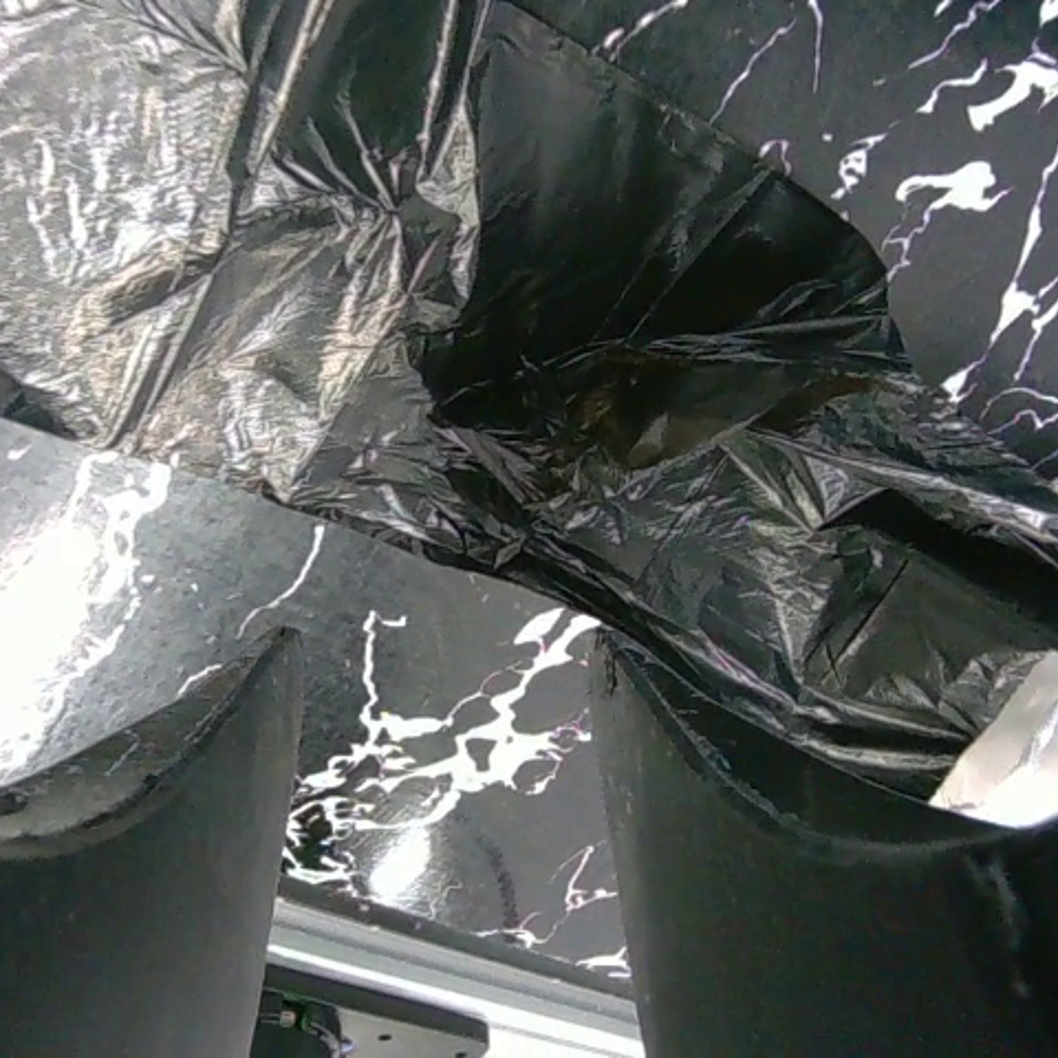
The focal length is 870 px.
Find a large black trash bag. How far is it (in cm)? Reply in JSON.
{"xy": [384, 263], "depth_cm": 18.0}
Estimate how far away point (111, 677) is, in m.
0.243
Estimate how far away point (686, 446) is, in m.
0.156
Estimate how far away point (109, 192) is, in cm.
16.7
